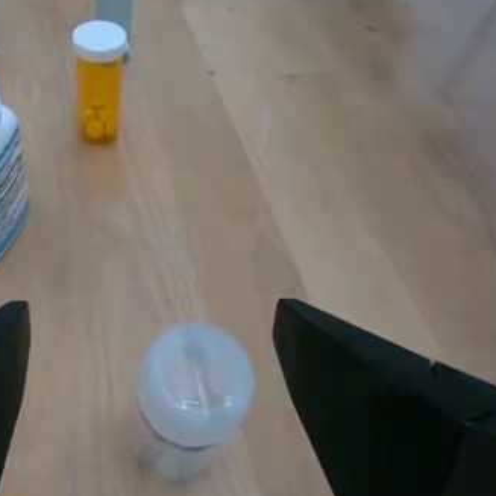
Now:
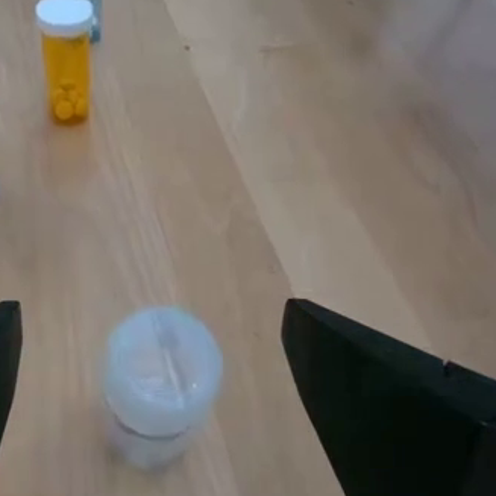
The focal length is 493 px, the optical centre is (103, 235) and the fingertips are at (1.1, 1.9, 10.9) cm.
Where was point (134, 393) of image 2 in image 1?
[167, 404]
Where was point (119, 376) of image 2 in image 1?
[153, 388]
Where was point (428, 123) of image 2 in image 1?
[448, 152]
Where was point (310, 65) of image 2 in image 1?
[332, 92]
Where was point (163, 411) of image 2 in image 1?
[195, 423]
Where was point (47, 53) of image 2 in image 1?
[80, 76]
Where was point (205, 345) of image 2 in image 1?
[239, 361]
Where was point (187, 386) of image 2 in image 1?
[219, 399]
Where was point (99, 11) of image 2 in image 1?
[130, 36]
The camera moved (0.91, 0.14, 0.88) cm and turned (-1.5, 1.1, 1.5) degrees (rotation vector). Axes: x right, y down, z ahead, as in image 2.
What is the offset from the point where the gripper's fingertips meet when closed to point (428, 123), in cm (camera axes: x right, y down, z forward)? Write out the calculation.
Same point in image 1: (448, 152)
Lens distortion: small
With the camera's turn undone = (448, 152) rotated by (1.5, -1.1, -1.5) degrees = (433, 131)
Disparity in y = 131 - 123 = 8 px, too small to triangulate
Depth: about 27.5 cm
Right of the camera: about 18.4 cm
Down from the camera: about -6.3 cm
Offset = (right, down, depth) - fingertips = (18.4, -6.3, 27.5) - (1.1, 1.9, 10.9) = (17.3, -8.2, 16.6) cm
Between the fingers? no
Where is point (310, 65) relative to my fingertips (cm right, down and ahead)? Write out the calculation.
Same point in image 1: (332, 92)
Lens distortion: small
With the camera's turn undone = (332, 92) rotated by (1.5, -1.1, -1.5) degrees = (318, 73)
Disparity in x = 318 - 310 = 8 px, too small to triangulate
Depth: about 30.4 cm
Right of the camera = (x - centre x) * depth / focal length = (310 - 103) * 30.4 / 493 = 12.8 cm
Down from the camera = (y - centre y) * depth / focal length = (65 - 235) * 30.4 / 493 = -10.5 cm
Offset = (right, down, depth) - fingertips = (12.8, -10.5, 30.4) - (1.1, 1.9, 10.9) = (11.7, -12.4, 19.5) cm
Between the fingers? no
